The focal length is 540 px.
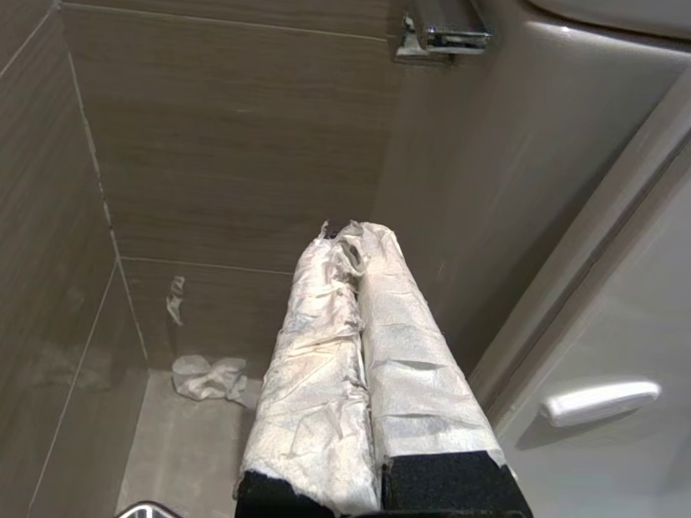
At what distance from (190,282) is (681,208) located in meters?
0.575

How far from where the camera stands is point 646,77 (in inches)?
7.03

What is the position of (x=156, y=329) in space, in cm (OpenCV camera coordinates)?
(-26.3, 9.9, 73.7)

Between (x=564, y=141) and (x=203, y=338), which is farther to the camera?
(x=203, y=338)

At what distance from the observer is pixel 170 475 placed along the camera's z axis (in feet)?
2.481

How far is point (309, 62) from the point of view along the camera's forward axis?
50.3cm

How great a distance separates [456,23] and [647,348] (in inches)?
5.99

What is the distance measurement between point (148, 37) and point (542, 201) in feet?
1.312

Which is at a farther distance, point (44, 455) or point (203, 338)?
point (203, 338)

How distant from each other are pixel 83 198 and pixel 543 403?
491 millimetres

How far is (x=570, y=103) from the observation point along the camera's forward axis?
0.188 metres

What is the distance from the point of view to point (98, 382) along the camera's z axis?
2.081ft

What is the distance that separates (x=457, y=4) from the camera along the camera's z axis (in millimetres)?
214

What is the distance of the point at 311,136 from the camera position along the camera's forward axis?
551 mm

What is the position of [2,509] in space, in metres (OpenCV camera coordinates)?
(-0.287, 0.210, 0.423)

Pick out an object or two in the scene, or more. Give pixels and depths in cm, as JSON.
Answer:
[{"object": "crumpled tissue", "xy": [209, 378], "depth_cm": 84.7}, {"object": "raised toilet lid", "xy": [597, 244], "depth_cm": 20.2}]

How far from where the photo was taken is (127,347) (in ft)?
2.373

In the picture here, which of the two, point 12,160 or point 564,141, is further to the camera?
point 12,160
